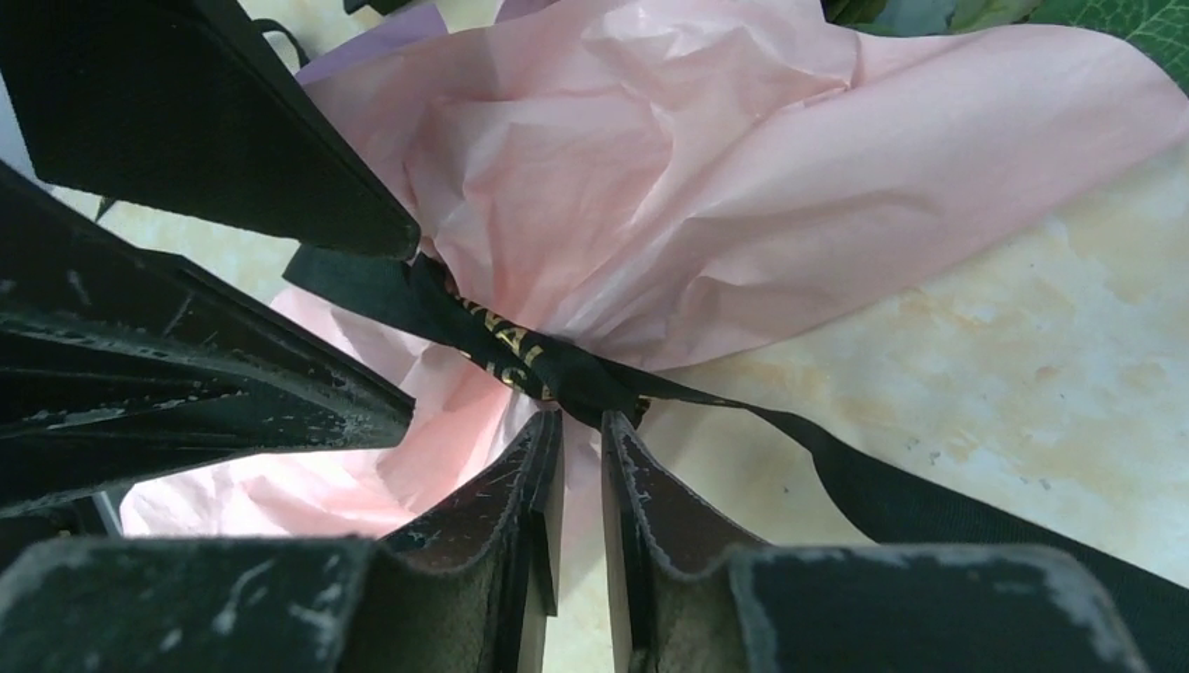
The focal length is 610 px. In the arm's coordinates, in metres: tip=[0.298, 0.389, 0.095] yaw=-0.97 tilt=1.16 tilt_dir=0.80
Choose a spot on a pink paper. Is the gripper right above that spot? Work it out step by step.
Pink paper: pixel (770, 126)
Spot straight below the gripper: (671, 445)
Offset right in the image ≈ 0.051 m
Offset up in the image ≈ 0.064 m
Image right, in the arm's axes = (cos(yaw), sin(yaw)) = (cos(-0.97), sin(-0.97)) = (0.565, -0.825)
Image up, in the arm's axes = (-sin(yaw), cos(yaw)) = (0.825, 0.565)
Move = offset right × image right + offset up × image up = 0.051 × (0.565, -0.825) + 0.064 × (0.825, 0.565) = (0.082, -0.006) m
New position = tip + move = (0.298, 0.389) + (0.082, -0.006) = (0.380, 0.383) m
Distance to move = √(0.082² + (-0.006)²) = 0.082 m
Lined up (within 0.02 m)? 0.082 ≥ 0.02, so no
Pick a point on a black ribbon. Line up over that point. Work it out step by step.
Black ribbon: pixel (906, 511)
Spot straight below the gripper: (671, 445)
Offset right in the image ≈ 0.074 m
Offset up in the image ≈ -0.021 m
Image right, in the arm's axes = (cos(yaw), sin(yaw)) = (cos(-0.97), sin(-0.97)) = (0.565, -0.825)
Image up, in the arm's axes = (-sin(yaw), cos(yaw)) = (0.825, 0.565)
Move = offset right × image right + offset up × image up = 0.074 × (0.565, -0.825) + (-0.021) × (0.825, 0.565) = (0.024, -0.073) m
New position = tip + move = (0.298, 0.389) + (0.024, -0.073) = (0.322, 0.316) m
Distance to move = √(0.024² + (-0.073)²) = 0.077 m
Lined up before moving (within 0.02 m)? 0.077 ≥ 0.02, so no
